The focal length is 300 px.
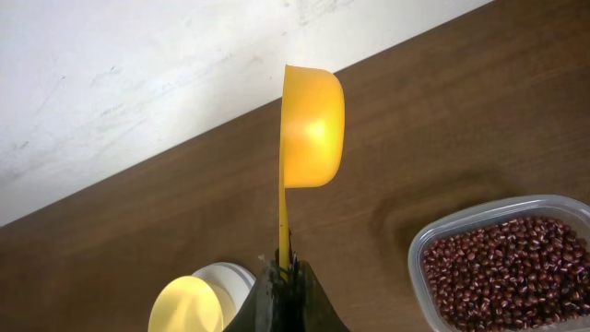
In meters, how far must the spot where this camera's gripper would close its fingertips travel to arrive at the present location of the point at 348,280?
0.316

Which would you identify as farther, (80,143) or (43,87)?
(80,143)

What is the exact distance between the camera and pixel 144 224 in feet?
1.896

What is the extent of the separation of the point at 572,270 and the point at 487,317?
0.273 ft

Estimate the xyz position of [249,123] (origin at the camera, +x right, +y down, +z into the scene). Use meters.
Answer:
(-0.079, -0.078, 0.549)

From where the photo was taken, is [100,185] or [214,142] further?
[100,185]

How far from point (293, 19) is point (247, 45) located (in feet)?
0.244

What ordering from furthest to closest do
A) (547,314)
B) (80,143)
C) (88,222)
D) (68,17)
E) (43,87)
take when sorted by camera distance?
(88,222) > (80,143) > (43,87) > (68,17) > (547,314)

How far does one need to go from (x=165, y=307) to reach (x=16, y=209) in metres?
0.635

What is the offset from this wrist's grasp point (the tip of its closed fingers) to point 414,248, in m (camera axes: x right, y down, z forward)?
(0.121, 0.047, 0.200)

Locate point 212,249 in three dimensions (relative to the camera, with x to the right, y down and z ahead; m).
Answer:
(-0.131, 0.137, 0.488)

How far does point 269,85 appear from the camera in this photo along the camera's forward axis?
1.666 ft

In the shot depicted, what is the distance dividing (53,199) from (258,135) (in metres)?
0.589

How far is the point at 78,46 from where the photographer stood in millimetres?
381

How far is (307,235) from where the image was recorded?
0.426 metres

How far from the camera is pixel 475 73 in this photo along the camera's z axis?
1.319 ft

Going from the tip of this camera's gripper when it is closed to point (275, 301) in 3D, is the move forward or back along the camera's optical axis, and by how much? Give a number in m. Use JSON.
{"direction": "back", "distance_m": 0.028}

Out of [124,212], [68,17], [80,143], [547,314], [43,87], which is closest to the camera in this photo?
[547,314]

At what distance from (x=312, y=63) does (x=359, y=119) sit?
0.120 metres

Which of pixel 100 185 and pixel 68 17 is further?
pixel 100 185

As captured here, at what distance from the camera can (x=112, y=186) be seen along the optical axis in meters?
0.663

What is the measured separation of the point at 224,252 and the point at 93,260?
33.1 cm

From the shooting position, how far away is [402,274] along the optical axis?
35.7cm

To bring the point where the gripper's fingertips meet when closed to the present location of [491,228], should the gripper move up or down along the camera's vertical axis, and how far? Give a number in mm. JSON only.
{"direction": "down", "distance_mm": 28}

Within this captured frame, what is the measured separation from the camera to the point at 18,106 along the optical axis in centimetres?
45.3

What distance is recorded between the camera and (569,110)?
1.119 feet

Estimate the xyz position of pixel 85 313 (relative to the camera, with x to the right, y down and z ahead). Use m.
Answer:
(-0.395, 0.282, 0.565)
